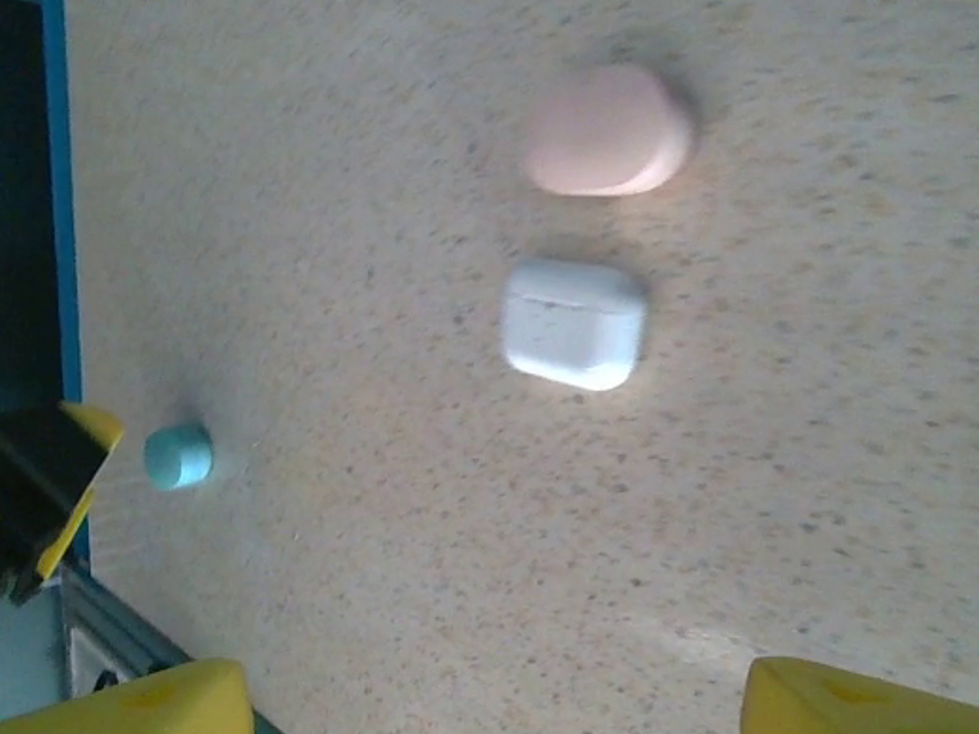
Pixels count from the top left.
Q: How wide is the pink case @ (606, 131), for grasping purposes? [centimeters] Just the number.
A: 4.1
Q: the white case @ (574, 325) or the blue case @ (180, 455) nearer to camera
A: white case
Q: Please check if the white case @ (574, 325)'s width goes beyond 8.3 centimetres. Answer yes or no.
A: No
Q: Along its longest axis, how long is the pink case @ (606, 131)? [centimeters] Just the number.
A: 5.8
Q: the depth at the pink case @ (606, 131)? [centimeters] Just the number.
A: 24.1
